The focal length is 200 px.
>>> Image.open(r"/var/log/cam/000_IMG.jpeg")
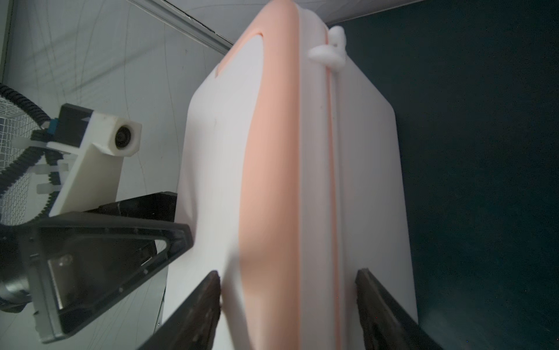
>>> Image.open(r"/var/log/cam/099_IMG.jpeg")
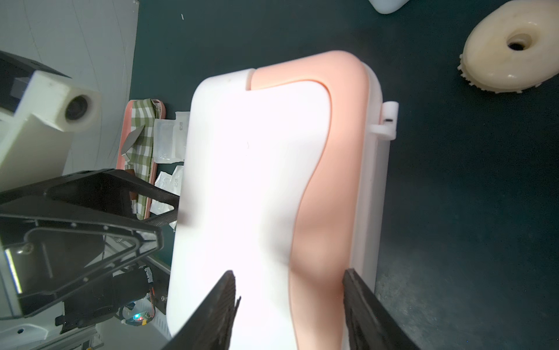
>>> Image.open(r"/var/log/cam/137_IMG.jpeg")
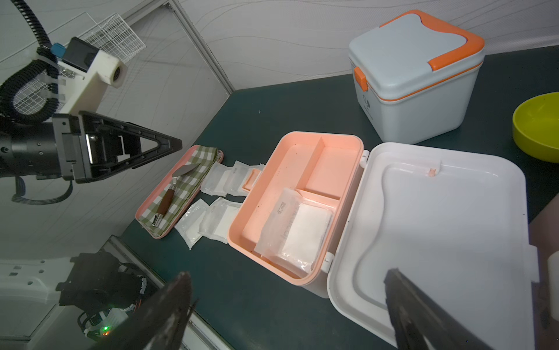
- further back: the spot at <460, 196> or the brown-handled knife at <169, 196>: The brown-handled knife at <169, 196>
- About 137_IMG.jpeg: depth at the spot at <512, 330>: 16 cm
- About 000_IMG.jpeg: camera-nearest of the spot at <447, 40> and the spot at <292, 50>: The spot at <292, 50>
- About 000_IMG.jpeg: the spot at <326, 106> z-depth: 9 cm
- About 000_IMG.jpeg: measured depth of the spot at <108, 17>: 41 cm
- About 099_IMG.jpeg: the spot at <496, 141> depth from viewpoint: 18 cm
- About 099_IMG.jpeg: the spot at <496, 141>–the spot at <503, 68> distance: 6 cm
